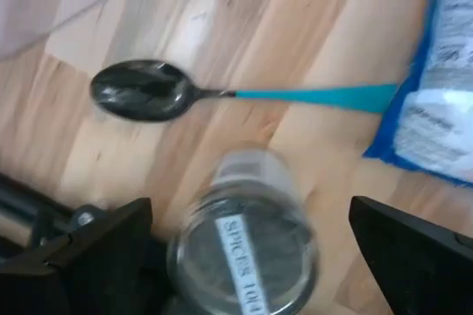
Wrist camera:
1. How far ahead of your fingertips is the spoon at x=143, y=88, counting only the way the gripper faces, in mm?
The spoon at x=143, y=88 lies ahead of the gripper tips, along the gripper axis, by 93 millimeters.
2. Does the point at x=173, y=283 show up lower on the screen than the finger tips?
Yes.
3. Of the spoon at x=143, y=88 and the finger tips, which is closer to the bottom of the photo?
The finger tips are closer to the bottom edge than the spoon at x=143, y=88.
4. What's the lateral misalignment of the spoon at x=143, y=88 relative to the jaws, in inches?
Taken left-right from the claw, the spoon at x=143, y=88 is located 3 inches left.
